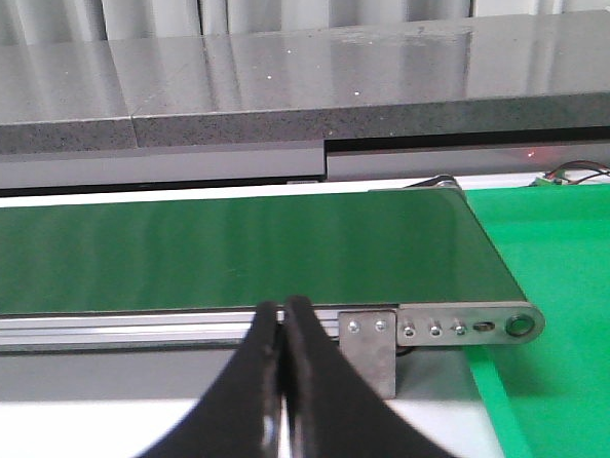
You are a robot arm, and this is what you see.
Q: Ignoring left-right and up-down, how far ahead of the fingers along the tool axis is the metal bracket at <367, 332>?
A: The metal bracket at <367, 332> lies ahead of the gripper tips, along the gripper axis, by 151 mm.
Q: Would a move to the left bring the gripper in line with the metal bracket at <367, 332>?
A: No
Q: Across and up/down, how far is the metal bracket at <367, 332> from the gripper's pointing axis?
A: Aligning the claw with the metal bracket at <367, 332> in the tool frame takes 48 mm to the right and 105 mm down.
